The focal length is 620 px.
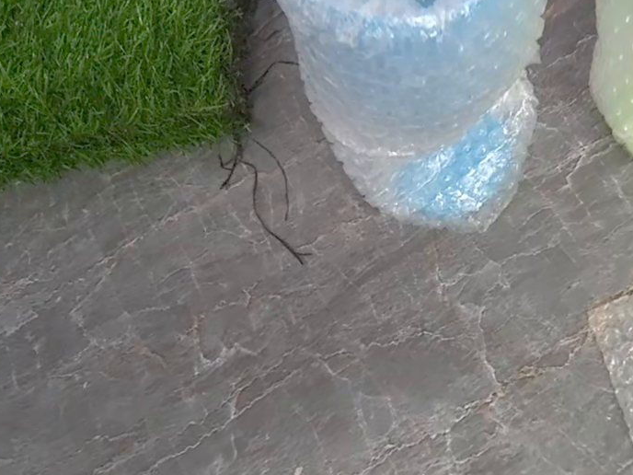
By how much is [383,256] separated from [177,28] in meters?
0.175

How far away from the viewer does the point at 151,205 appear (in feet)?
1.345

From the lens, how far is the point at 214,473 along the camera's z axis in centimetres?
33.2

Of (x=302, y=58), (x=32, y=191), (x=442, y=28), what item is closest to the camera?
(x=442, y=28)

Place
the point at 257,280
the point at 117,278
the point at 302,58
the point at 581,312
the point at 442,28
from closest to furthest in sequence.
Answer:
the point at 442,28
the point at 302,58
the point at 581,312
the point at 257,280
the point at 117,278

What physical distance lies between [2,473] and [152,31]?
0.243 metres

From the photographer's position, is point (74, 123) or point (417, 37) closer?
point (417, 37)

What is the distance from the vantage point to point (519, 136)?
0.315m

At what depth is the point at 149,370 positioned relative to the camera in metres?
0.368

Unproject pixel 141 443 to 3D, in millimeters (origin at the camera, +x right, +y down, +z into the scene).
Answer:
(-88, 103, 354)

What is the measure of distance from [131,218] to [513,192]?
0.230 meters

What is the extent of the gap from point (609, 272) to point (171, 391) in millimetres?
242

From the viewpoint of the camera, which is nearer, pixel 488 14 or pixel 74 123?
pixel 488 14

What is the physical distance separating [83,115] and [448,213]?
221 millimetres

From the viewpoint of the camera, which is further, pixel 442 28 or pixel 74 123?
pixel 74 123

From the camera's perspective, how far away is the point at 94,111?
15.84 inches

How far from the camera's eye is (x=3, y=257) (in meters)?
0.432

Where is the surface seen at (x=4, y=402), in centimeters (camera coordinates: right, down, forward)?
(-16.7, 8.8, 39.3)

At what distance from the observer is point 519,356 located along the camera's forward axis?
11.68 inches

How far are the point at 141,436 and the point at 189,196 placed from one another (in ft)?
0.433

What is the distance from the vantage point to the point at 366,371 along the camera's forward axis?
32.3cm

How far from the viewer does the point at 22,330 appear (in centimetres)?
40.7

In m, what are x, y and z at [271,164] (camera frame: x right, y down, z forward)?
(-0.022, -0.040, 0.391)
